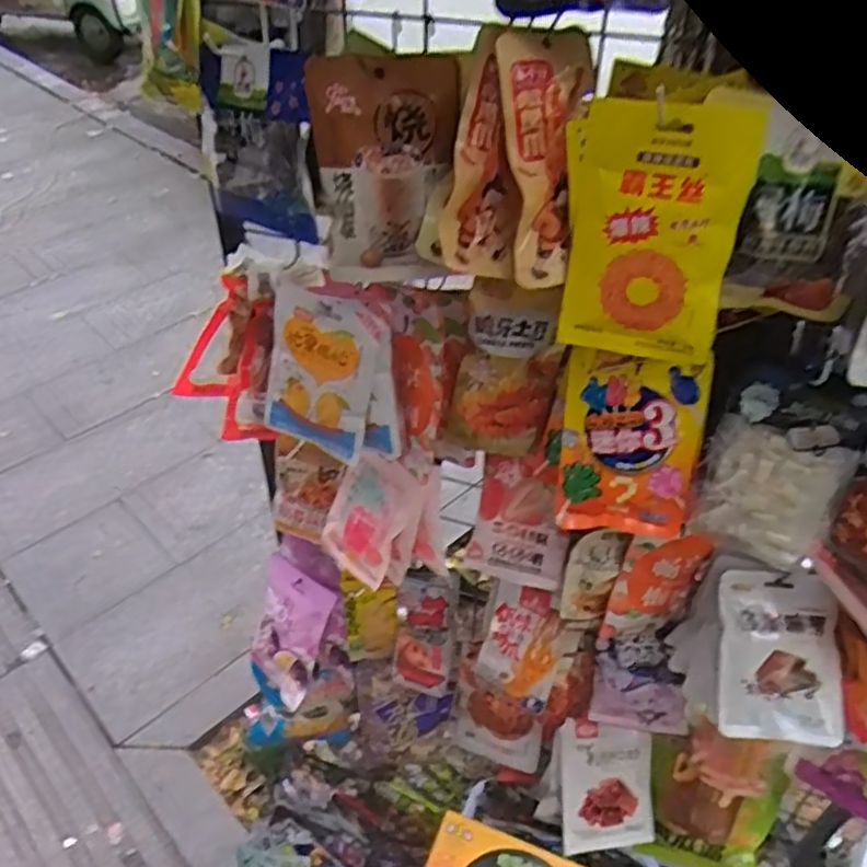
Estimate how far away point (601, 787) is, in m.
0.971
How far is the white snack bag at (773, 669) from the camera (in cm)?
71.4
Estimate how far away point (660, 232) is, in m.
0.509
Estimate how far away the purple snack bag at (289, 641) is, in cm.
96.3
